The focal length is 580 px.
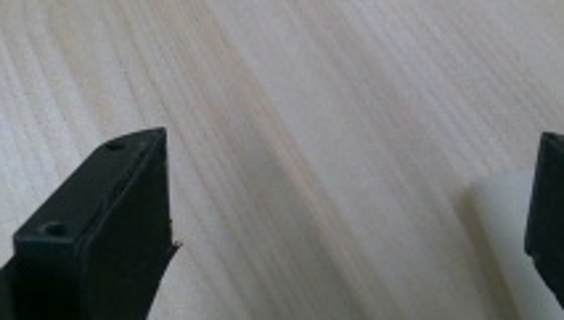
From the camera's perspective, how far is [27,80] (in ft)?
0.49

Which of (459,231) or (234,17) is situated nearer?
(459,231)

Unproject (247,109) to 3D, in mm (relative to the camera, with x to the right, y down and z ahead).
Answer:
(-8, -13, 143)

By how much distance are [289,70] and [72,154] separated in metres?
0.06

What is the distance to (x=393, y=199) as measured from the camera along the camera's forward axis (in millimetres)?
133

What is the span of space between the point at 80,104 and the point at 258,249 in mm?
59

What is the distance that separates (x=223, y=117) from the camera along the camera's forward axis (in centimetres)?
14.3

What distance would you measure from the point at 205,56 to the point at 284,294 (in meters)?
0.06

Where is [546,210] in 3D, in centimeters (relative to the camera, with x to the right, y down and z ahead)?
(4.2, 0.8, 9.0)

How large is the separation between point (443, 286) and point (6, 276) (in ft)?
0.30

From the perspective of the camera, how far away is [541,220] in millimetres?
92

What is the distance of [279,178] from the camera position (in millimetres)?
137

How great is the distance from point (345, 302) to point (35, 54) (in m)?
0.10

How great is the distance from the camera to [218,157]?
140mm

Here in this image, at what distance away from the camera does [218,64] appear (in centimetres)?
14.6

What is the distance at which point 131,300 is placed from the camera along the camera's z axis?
8.1 cm

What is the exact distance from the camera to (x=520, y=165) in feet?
0.43

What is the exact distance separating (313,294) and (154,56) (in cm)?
7.2

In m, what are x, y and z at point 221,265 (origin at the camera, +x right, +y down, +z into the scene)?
(-0.014, 0.024, 0.133)
